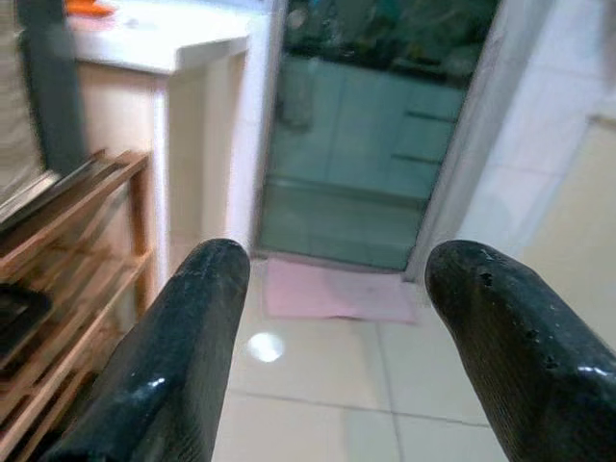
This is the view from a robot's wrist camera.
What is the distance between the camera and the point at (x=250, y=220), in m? roughly 1.208 m
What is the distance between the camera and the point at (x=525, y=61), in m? roughly 0.955 m
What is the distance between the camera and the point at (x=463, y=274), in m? roughly 0.084 m
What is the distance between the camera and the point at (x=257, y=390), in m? roughly 0.957 m
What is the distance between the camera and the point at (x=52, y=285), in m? roughly 0.558 m
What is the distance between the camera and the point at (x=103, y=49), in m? roughly 0.520 m
